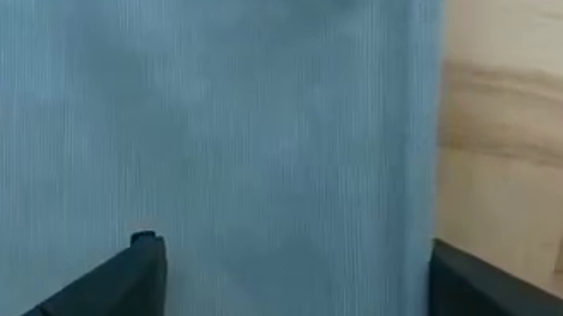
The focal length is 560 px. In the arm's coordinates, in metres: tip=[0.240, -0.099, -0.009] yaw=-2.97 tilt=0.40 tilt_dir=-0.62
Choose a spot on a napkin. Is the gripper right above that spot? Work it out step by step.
Napkin: at (170, 70)
Going straight down, the gripper lands at: (308, 263)
Gap right in the picture: about -0.029 m
Gap up in the picture: about 0.038 m
Picture right, in the arm's axes = (cos(yaw), sin(yaw)) = (cos(-2.97), sin(-2.97)) = (-0.985, -0.171)
Picture up, in the arm's axes = (-sin(yaw), cos(yaw)) = (0.171, -0.985)
Move = gap right * picture right + gap up * picture up = -0.029 * (-0.985, -0.171) + 0.038 * (0.171, -0.985) = (0.035, -0.032) m
New position = tip + move = (0.240, -0.099) + (0.035, -0.032) = (0.275, -0.131) m
Length of the move = sqrt(0.035^2 + (-0.032)^2) = 0.047 m
Lined up (within 0.02 m)? 0.047 >= 0.02, so no
